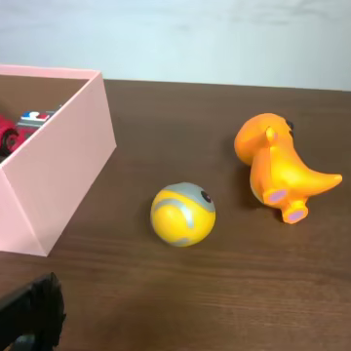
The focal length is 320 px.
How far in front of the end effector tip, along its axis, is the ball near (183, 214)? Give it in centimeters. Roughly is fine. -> About 17 centimeters along the axis.
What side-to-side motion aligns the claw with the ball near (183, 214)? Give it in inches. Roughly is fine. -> Just about 1 inch to the left.
